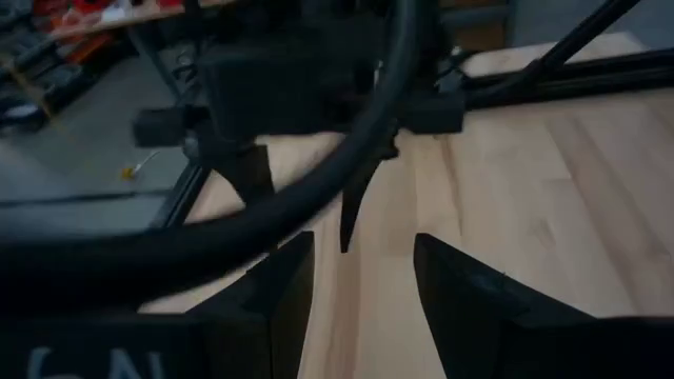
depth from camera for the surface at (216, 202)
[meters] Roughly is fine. Around 0.54 meters
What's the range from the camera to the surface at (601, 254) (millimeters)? Around 339 millimeters
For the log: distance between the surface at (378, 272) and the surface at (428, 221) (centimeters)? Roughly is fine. Around 9 centimeters
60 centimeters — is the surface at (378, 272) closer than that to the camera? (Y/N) Y
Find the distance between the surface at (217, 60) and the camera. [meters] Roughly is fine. Around 0.12 meters
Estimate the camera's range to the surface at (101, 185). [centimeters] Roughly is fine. Around 251 centimeters
